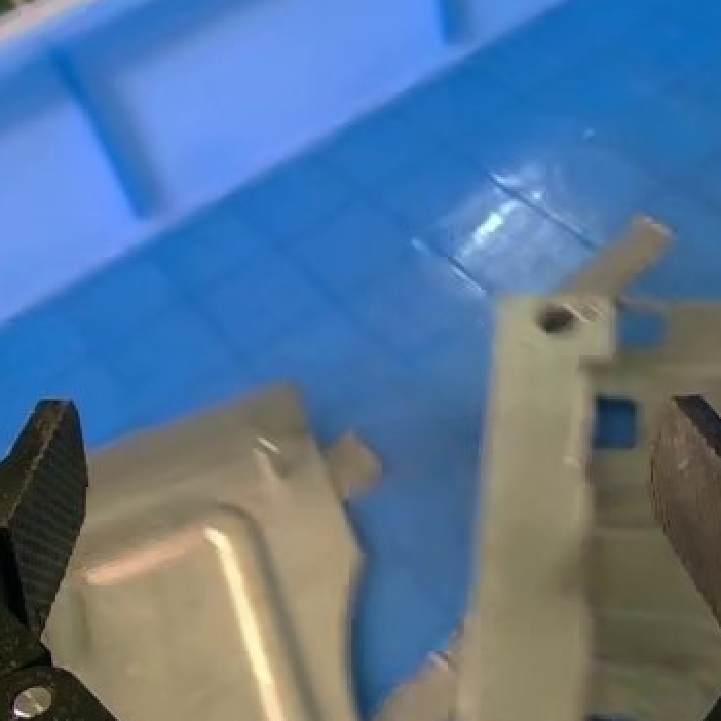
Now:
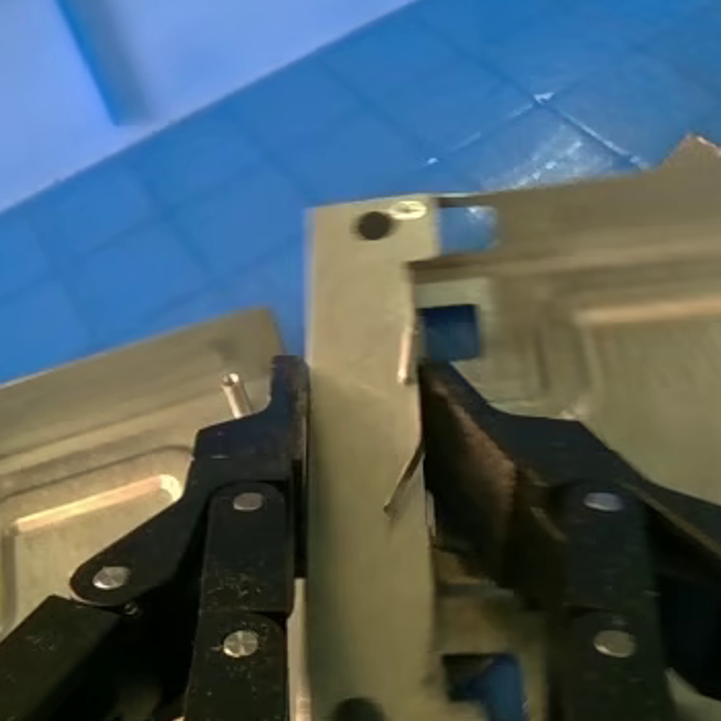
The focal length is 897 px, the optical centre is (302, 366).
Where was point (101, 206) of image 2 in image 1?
[128, 291]
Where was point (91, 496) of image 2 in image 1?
[148, 551]
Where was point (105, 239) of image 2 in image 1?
[134, 322]
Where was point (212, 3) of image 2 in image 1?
[219, 109]
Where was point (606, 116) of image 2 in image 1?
[567, 199]
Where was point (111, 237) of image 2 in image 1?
[140, 320]
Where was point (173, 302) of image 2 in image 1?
[201, 378]
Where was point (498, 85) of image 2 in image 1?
[471, 172]
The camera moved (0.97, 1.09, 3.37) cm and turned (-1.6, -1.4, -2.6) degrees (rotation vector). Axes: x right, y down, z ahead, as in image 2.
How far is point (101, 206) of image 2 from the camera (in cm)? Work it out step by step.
In image 1: (128, 291)
Lens distortion: small
Without the rotation = (128, 291) rotated by (1.6, 1.4, 2.6) degrees = (154, 259)
Disparity in x = 154 - 101 = 53 px
Pixels from centre = 154 - 302 = -148 px
Depth = (focal length * move right - pixels from centre * move ahead) / disparity = (897 * 0.97 - (-148) * 3.37) / 53 = (870.09 - (-498.76)) / 53 = 1368.85 / 53 = 25.8 cm
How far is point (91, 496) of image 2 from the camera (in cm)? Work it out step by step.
In image 1: (148, 551)
Lens distortion: small
Without the rotation = (148, 551) rotated by (1.6, 1.4, 2.6) degrees = (164, 518)
Disparity in x = 164 - 91 = 73 px
Pixels from centre = 164 - 302 = -138 px
Depth = (focal length * move right - pixels from centre * move ahead) / disparity = (897 * 0.97 - (-138) * 3.37) / 73 = (870.09 - (-465.06)) / 73 = 1335.15 / 73 = 18.3 cm
